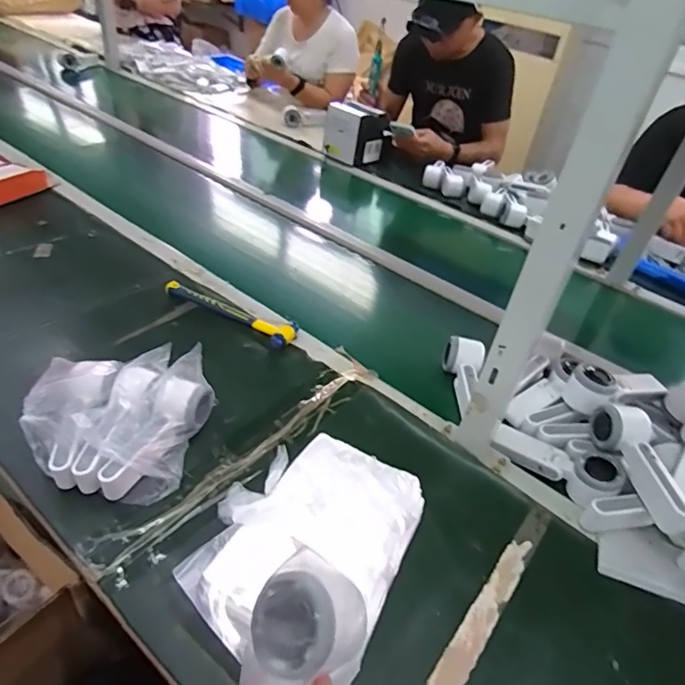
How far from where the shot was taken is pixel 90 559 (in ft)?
1.659

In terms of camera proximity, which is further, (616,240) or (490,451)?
(616,240)

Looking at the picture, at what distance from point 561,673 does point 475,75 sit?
1673 millimetres

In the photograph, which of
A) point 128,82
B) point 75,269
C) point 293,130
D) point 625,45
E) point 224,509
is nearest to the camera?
point 625,45

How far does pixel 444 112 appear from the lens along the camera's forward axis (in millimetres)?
1715

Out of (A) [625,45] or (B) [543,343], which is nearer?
(A) [625,45]

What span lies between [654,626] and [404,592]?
0.263m

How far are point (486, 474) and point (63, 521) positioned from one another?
494 mm

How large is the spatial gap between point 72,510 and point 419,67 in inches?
65.79

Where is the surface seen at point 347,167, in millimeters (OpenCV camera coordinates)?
(15, -507, 1446)

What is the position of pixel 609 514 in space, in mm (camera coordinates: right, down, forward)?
(313, 202, 578)

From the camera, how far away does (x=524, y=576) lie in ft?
1.784

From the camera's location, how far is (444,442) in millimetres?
661

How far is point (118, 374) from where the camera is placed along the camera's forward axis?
2.041ft

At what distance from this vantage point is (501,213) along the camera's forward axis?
1.275m

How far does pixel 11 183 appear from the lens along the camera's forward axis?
102.6 centimetres

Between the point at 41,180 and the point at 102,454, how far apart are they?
2.626ft

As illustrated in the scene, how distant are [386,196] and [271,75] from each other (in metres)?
0.695

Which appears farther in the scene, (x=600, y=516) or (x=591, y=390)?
(x=591, y=390)

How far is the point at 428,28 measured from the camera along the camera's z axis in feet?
4.431

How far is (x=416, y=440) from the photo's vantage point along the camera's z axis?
64.6 cm

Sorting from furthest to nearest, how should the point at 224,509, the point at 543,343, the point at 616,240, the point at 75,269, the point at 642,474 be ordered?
1. the point at 616,240
2. the point at 75,269
3. the point at 543,343
4. the point at 642,474
5. the point at 224,509

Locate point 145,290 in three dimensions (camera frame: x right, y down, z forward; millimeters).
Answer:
(-342, -90, 869)
